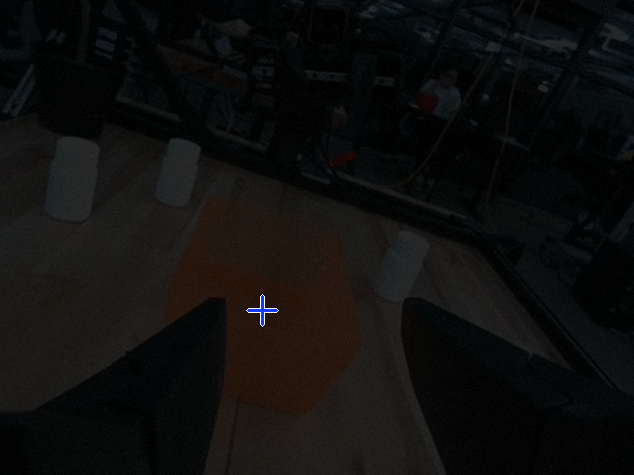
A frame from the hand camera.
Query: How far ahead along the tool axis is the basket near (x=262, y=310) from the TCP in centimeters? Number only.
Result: 26.2
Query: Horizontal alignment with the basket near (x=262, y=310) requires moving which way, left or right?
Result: left
